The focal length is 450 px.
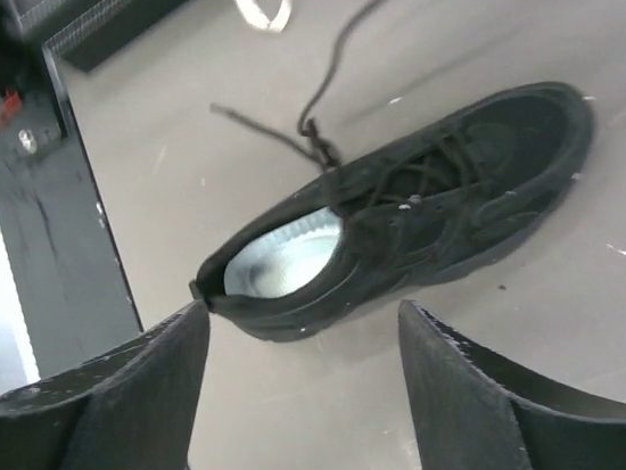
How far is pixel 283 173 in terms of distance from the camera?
37.8 cm

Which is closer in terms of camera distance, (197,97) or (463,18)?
(463,18)

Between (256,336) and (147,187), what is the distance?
17.9 cm

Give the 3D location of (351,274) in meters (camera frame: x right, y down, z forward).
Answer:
(0.022, 0.024, 0.263)

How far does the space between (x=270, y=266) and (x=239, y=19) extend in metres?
0.24

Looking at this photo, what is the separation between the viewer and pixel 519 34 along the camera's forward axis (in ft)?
1.12

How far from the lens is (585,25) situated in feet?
1.08

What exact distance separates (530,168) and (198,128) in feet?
0.91

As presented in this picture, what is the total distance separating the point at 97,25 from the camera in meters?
0.40

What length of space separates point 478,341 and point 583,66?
21.6 centimetres

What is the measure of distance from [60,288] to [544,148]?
1.374 feet

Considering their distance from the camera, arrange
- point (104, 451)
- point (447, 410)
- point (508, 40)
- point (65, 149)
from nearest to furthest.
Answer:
point (104, 451), point (447, 410), point (508, 40), point (65, 149)

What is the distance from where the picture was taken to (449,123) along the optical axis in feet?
0.91

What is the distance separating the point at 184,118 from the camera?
1.343ft

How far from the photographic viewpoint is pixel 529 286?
318mm

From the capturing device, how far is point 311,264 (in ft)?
0.97

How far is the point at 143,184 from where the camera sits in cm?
41.2

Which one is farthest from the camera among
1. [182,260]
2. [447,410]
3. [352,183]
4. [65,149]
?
[65,149]

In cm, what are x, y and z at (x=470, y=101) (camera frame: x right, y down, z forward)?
(12.1, -10.2, 34.5)

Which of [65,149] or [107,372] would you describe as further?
[65,149]

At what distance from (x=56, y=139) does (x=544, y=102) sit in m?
0.42

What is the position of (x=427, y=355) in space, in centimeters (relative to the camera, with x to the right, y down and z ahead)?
(2.9, 3.1, 11.2)

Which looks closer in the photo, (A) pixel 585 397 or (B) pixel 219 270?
(A) pixel 585 397
